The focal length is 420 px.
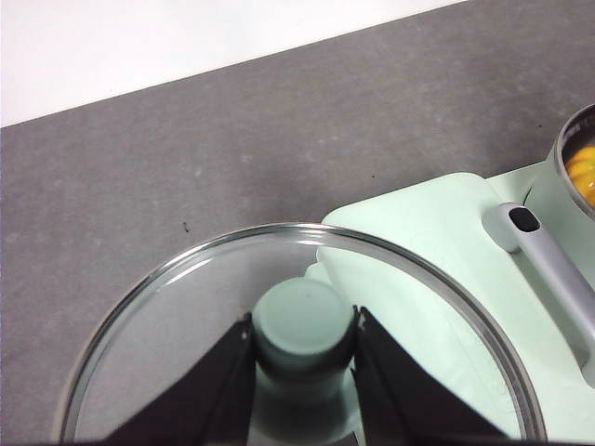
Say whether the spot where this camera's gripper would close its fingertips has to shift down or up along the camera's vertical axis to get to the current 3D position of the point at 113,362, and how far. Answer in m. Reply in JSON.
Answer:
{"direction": "down", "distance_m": 0.022}

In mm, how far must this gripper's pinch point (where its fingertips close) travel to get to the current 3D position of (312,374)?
18

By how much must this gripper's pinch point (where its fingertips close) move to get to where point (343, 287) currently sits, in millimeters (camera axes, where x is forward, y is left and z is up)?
(73, -17, 0)

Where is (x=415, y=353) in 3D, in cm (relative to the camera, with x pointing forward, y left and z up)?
(17.7, -4.6, -5.4)

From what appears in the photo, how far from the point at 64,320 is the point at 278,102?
15.16 inches

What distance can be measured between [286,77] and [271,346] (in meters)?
0.58

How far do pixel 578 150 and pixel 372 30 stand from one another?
431mm

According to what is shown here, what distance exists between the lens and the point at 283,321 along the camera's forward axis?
11.4 centimetres

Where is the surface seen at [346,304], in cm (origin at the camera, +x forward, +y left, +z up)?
(11.9, -1.2, -2.3)

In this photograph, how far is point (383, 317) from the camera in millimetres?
182

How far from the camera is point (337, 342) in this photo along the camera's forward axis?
0.11 metres

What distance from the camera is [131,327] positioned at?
16.4cm

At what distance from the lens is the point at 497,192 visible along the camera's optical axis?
1.379 feet

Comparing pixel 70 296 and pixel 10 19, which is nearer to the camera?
pixel 70 296

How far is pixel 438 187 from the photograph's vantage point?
0.39 m

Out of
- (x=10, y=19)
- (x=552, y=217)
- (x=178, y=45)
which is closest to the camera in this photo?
(x=552, y=217)

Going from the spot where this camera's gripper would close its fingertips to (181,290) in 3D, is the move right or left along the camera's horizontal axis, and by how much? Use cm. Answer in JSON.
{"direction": "left", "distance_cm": 5.2}

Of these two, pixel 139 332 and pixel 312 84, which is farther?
pixel 312 84

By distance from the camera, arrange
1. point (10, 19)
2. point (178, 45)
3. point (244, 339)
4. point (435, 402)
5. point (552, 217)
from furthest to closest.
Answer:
point (178, 45) > point (10, 19) > point (552, 217) > point (244, 339) > point (435, 402)

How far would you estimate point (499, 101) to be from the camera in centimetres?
56.9

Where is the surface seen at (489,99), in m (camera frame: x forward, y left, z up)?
(0.571, -0.249, 0.167)

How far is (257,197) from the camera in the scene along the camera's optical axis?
51.6cm

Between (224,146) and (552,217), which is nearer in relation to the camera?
(552,217)

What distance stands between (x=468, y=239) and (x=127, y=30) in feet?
1.70

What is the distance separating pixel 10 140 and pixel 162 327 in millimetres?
602

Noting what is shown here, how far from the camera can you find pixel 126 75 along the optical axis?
628mm

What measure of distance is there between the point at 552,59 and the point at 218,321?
0.64 m
